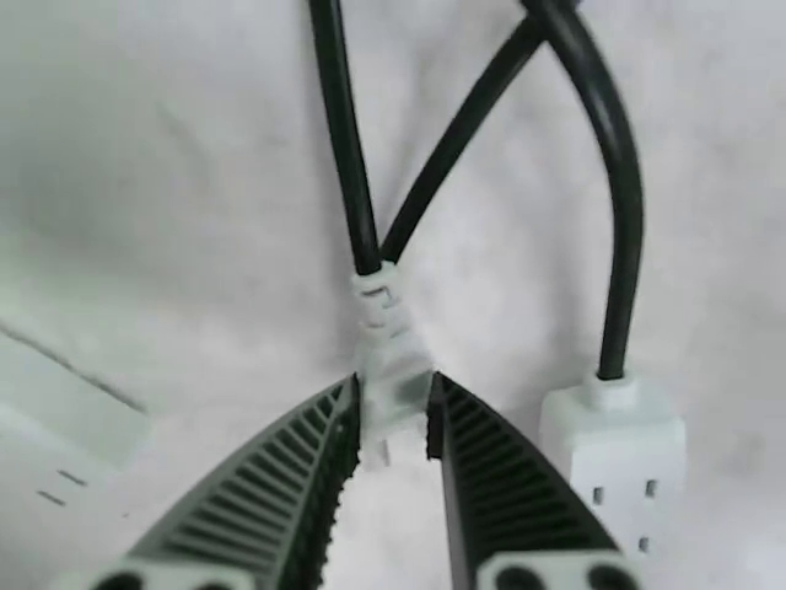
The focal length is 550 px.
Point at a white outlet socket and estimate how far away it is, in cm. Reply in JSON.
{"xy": [614, 435], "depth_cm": 12.7}
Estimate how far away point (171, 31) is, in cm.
10.6
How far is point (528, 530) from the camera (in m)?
0.085
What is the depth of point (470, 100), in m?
0.102
